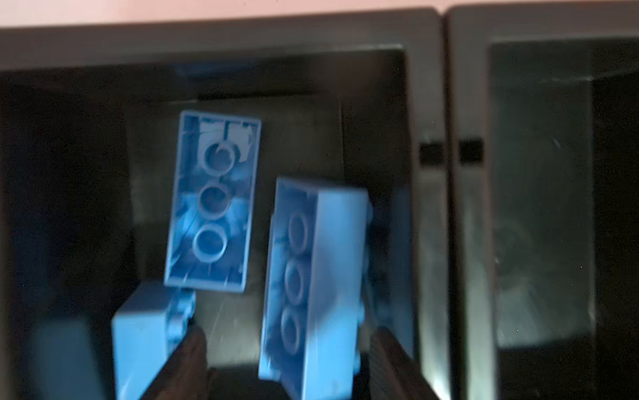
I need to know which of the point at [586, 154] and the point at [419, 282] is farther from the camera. The point at [586, 154] is the more distant one.
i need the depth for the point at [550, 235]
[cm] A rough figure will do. The point at [550, 235] sits about 19 cm away.
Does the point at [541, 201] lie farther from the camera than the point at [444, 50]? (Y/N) Y
